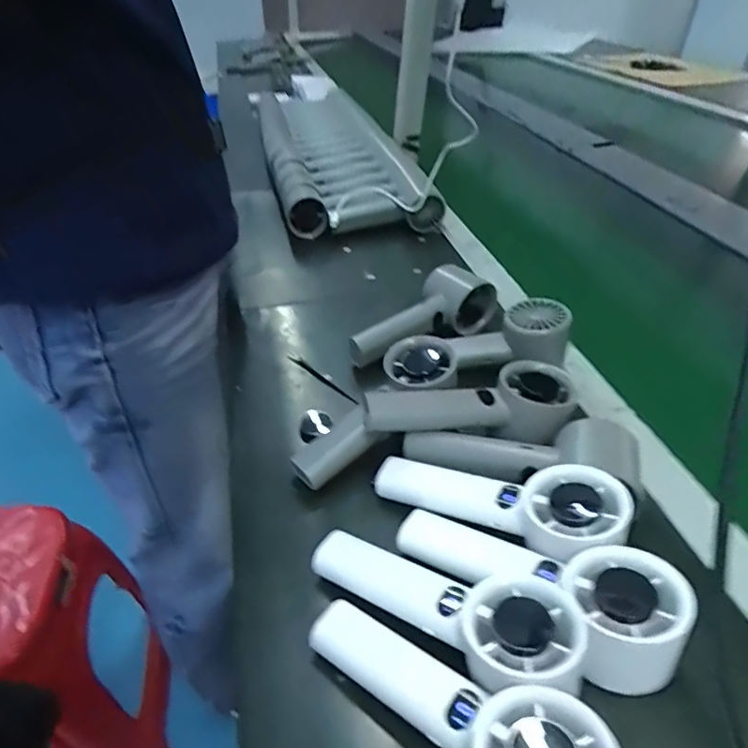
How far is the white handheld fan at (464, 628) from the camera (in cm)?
30.3
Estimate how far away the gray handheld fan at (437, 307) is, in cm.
51.6
